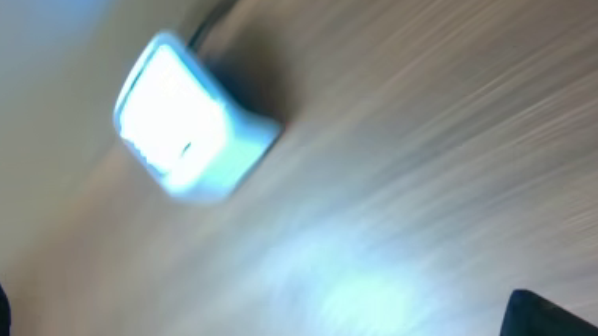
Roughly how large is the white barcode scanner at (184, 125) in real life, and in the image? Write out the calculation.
Physical size ≈ 14.2 cm
Endpoints: (128, 76), (244, 176)
Size in pixels = sqrt((244 - 128)^2 + (176 - 76)^2) = 153 px
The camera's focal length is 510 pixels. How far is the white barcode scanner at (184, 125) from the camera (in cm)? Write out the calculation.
Depth = focal length * physical size / size in pixels = 510 * 14.2 / 153 = 47.3 cm
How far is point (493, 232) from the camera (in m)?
0.326
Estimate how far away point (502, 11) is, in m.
0.331
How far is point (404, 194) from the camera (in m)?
0.371
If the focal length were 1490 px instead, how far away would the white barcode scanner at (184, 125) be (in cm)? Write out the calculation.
Depth = focal length * physical size / size in pixels = 1490 * 14.2 / 153 = 138.3 cm
